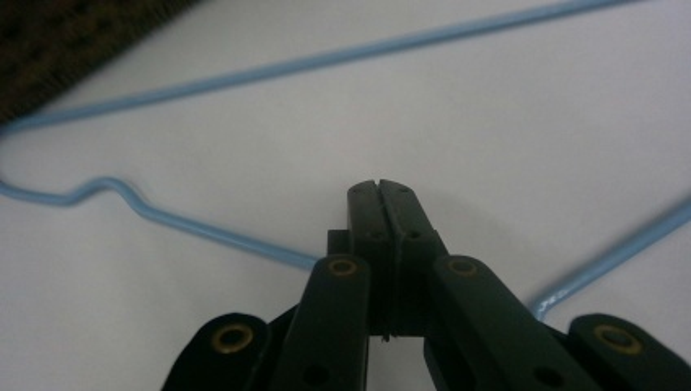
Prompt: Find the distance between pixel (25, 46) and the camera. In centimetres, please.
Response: 13.1 centimetres or so.

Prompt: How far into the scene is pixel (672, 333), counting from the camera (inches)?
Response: Maybe 3.9 inches.

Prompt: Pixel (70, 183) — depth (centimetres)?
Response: Approximately 14.1 centimetres.

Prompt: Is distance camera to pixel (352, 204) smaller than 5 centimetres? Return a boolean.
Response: False

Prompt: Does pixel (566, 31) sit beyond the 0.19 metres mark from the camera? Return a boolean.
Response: False

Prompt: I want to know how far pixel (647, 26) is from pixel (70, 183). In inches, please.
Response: Roughly 8.7 inches.

